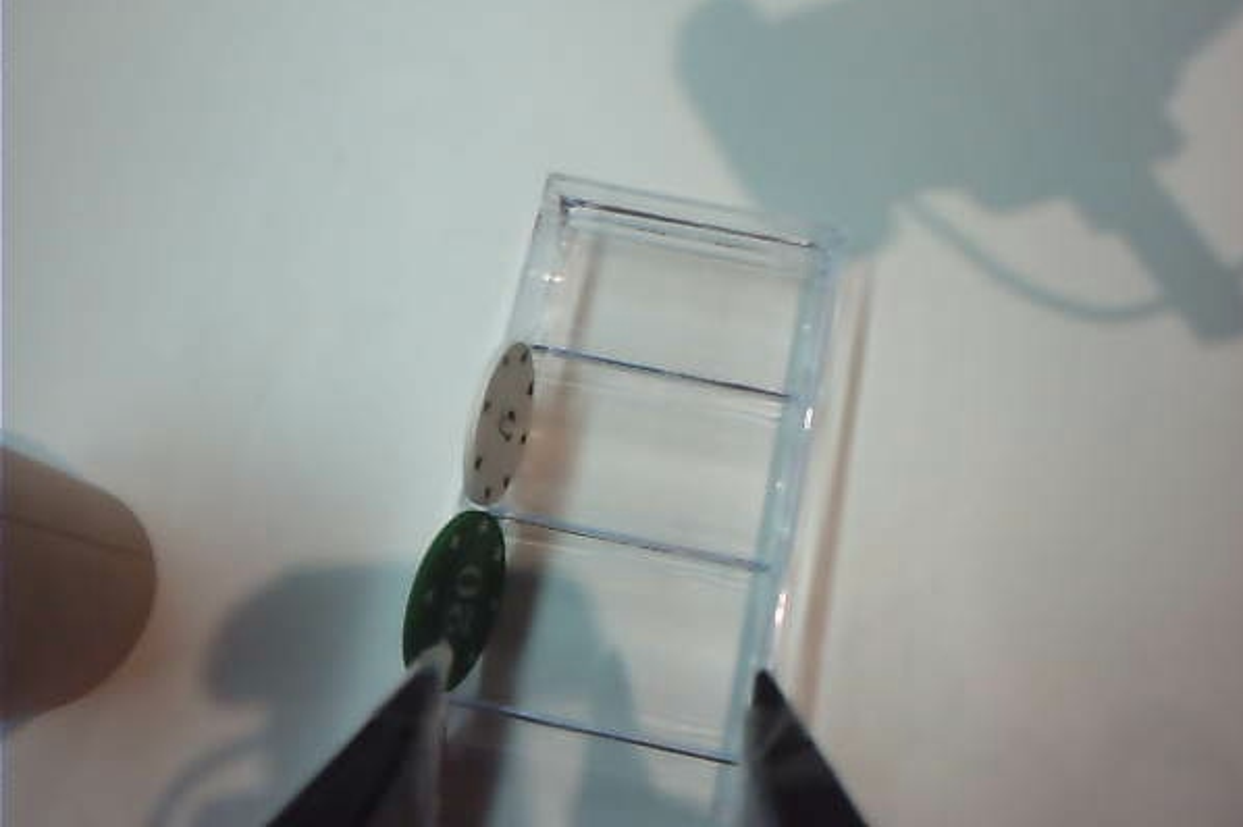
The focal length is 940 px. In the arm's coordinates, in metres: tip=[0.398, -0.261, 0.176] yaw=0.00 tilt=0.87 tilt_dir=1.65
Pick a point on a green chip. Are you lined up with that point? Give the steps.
Green chip: pixel (454, 597)
Going straight down, the gripper lands at: (690, 696)
Gap right in the image: about -0.048 m
Gap up in the image: about 0.019 m
Image right, in the arm's axes = (cos(yaw), sin(yaw)) = (cos(0.00), sin(0.00)) = (1.000, 0.000)
Image up, in the arm's axes = (-sin(yaw), cos(yaw)) = (0.000, 1.000)
Move = gap right * image right + gap up * image up = -0.048 * (1.000, 0.000) + 0.019 * (0.000, 1.000) = (-0.048, 0.019) m
Goal = tip + move = (0.398, -0.261) + (-0.048, 0.019) = (0.350, -0.242) m
Length of the move = sqrt((-0.048)^2 + 0.019^2) = 0.052 m
Lined up (within 0.02 m)? 0.052 >= 0.02, so no
